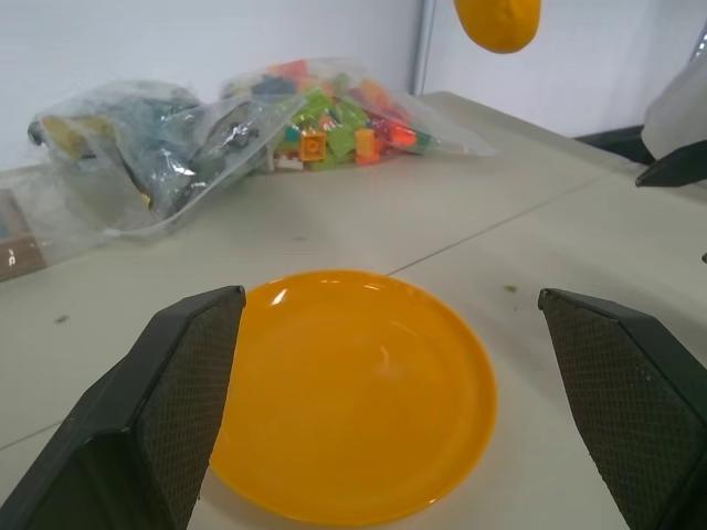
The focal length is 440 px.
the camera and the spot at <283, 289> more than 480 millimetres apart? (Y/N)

N

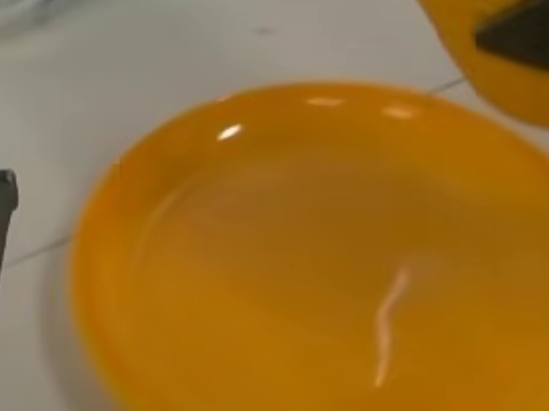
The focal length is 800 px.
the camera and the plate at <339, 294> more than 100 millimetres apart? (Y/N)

Y

